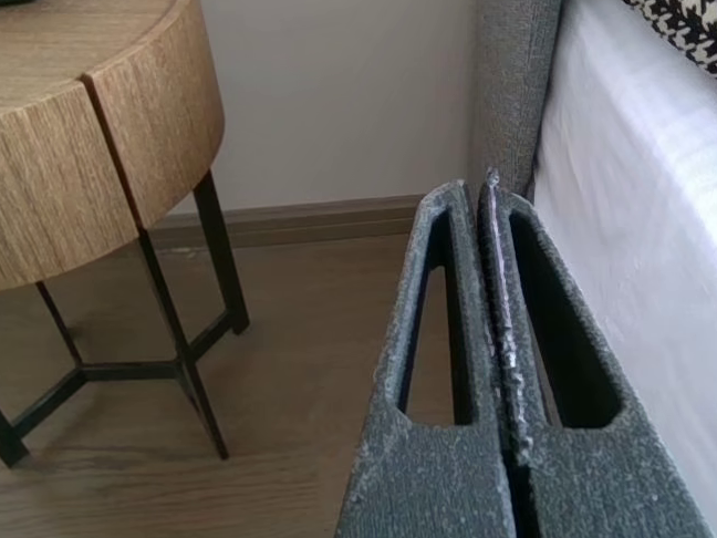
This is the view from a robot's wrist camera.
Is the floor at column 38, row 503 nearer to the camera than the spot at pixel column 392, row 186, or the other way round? floor at column 38, row 503
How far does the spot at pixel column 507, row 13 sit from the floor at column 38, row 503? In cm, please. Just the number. 84
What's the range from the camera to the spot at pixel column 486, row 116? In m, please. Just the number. 0.85
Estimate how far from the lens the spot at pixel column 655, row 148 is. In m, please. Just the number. 0.50
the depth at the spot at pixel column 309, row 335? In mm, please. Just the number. 1123
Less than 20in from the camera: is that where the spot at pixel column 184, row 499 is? No.
